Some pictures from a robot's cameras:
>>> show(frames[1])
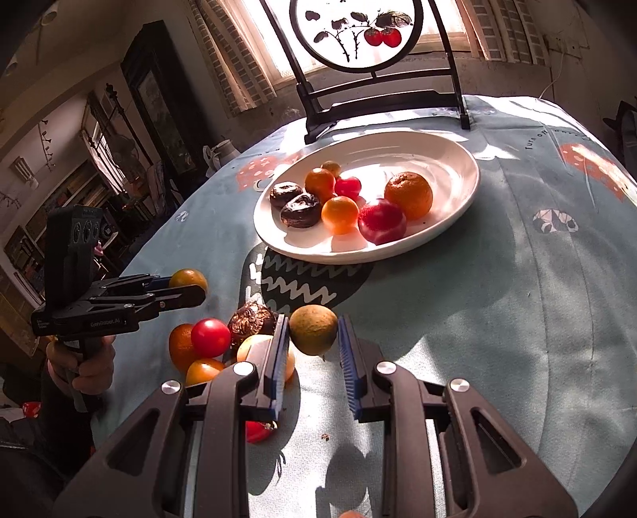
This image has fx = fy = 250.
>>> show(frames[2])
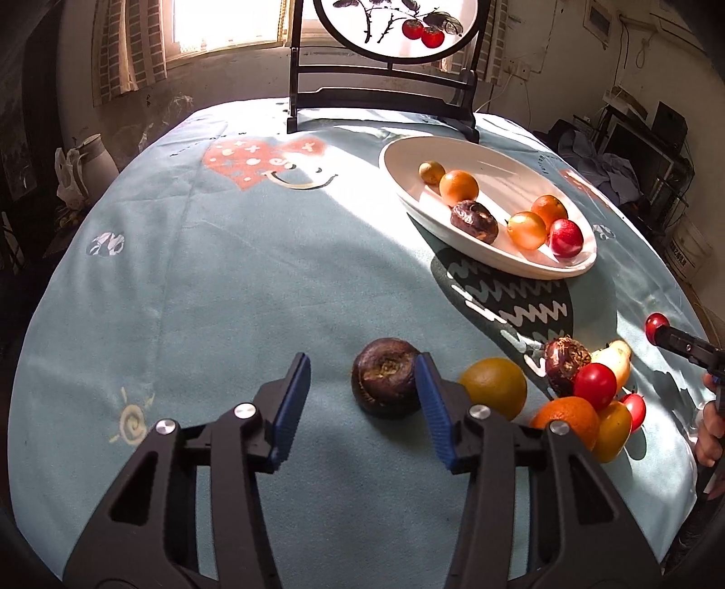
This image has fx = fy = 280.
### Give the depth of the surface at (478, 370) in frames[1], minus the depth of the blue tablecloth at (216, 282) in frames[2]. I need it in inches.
-2.6

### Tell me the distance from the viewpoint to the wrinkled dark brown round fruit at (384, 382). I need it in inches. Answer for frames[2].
5.0

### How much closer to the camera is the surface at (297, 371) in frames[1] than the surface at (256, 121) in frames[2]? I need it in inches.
9.9

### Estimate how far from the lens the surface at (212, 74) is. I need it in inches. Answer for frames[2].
27.6

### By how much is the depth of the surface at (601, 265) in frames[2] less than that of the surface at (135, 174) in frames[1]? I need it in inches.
78.3

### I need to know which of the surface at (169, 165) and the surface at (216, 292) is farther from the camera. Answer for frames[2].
surface at (169, 165)

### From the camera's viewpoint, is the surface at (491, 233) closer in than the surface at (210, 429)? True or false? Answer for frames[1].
False

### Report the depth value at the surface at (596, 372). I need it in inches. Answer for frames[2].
4.5

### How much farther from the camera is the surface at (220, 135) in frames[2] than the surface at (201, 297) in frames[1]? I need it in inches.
6.1

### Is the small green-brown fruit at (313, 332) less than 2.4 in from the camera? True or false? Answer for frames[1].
False

